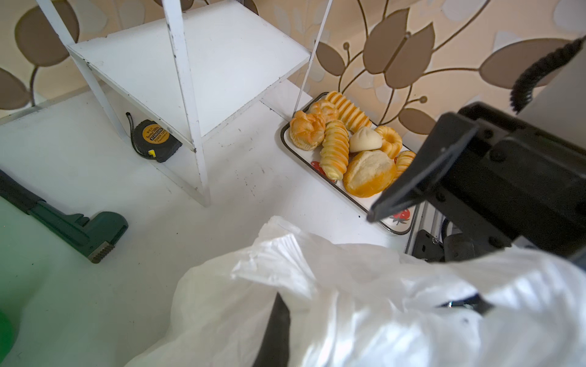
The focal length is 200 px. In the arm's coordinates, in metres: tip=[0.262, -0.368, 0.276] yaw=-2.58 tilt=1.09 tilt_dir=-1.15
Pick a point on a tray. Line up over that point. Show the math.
Tray: at (397, 223)
Spot straight below the gripper: (243, 324)
Error right in the image: about 0.310 m
Error up in the image: about 0.174 m
Image right, in the arm's axes = (cos(yaw), sin(yaw)) = (cos(-2.58), sin(-2.58)) = (-0.846, -0.533)
Image up, in the arm's axes = (-sin(yaw), cos(yaw)) = (0.533, -0.846)
Move = error right * image right + error up * image up = 0.310 * (-0.846, -0.533) + 0.174 * (0.533, -0.846) = (-0.170, -0.312) m
New position = tip + move = (0.262, -0.368) + (-0.170, -0.312) = (0.092, -0.680) m
Length of the move = sqrt((-0.170)^2 + (-0.312)^2) = 0.355 m
Already lined up (within 0.02 m)? 0.355 >= 0.02, so no
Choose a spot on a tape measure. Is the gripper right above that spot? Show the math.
Tape measure: at (155, 144)
Spot straight below the gripper: (243, 324)
Error right in the image: about -0.187 m
Error up in the image: about 0.245 m
Image right, in the arm's axes = (cos(yaw), sin(yaw)) = (cos(-2.58), sin(-2.58)) = (-0.846, -0.533)
Image up, in the arm's axes = (-sin(yaw), cos(yaw)) = (0.533, -0.846)
Move = error right * image right + error up * image up = -0.187 * (-0.846, -0.533) + 0.245 * (0.533, -0.846) = (0.289, -0.108) m
New position = tip + move = (0.262, -0.368) + (0.289, -0.108) = (0.551, -0.476) m
Length of the move = sqrt(0.289^2 + (-0.108)^2) = 0.309 m
Lined up (within 0.02 m)? 0.309 >= 0.02, so no
